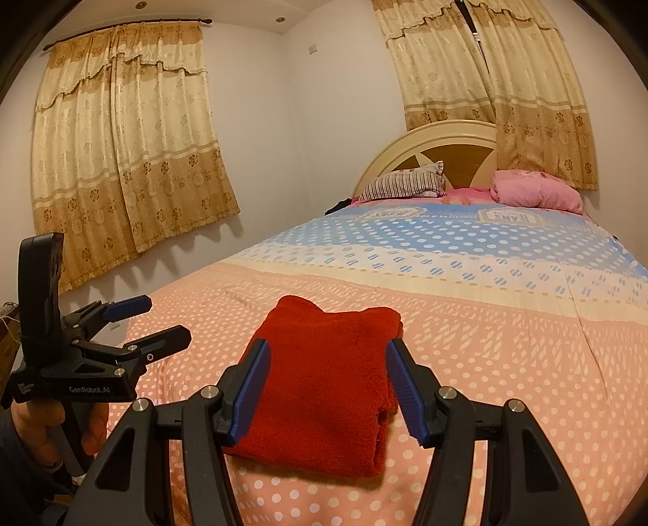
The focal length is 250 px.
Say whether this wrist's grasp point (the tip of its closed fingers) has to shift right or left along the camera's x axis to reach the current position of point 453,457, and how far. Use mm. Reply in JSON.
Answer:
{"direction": "right", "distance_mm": 33}

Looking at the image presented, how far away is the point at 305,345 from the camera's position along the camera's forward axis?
277 mm

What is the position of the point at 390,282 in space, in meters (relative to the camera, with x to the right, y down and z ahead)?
(0.134, 0.009, 0.508)

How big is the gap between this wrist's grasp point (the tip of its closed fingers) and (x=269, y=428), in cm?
13.3

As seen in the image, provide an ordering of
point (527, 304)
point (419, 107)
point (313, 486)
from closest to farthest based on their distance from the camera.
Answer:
point (313, 486)
point (527, 304)
point (419, 107)

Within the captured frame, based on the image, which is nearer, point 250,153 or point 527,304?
point 527,304

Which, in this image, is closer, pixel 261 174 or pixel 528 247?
pixel 528 247

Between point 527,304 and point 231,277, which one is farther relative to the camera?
point 231,277

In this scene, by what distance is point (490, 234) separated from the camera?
0.665 m

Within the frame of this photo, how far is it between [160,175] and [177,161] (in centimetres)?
16.4

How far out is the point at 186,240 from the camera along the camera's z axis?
5.120 ft

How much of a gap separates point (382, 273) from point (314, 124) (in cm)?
218.9

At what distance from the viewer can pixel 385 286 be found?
1.642 feet

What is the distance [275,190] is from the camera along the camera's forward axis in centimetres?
210.6

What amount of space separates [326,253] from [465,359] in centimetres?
54.2

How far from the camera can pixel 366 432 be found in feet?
0.532

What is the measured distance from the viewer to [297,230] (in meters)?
1.204

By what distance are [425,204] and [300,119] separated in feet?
5.770

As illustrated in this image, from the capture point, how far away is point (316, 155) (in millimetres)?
2276

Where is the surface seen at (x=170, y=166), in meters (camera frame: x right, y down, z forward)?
(-1.054, -0.757, 1.314)

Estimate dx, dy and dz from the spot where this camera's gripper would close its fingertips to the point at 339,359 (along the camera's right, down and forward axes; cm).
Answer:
(1.2, 4.7, 11.8)

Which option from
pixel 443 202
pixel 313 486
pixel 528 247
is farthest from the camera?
pixel 443 202

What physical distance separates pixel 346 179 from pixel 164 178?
156.8 centimetres

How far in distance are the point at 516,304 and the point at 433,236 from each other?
43.6 cm

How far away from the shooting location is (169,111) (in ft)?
3.879

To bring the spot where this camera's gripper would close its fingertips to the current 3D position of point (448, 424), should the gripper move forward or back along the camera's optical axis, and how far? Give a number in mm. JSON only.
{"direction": "back", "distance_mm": 69}

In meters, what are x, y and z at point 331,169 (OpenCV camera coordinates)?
(0.051, -1.049, 2.241)
